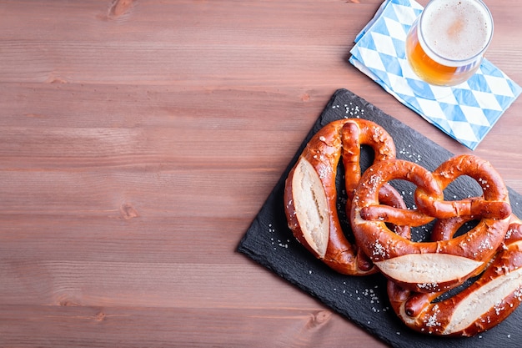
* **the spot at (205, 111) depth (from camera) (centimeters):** 88.6
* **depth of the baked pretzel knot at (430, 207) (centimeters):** 79.3
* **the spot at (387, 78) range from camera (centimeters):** 87.8
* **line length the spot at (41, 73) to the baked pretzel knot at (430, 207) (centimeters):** 42.8
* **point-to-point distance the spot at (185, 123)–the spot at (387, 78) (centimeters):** 21.4
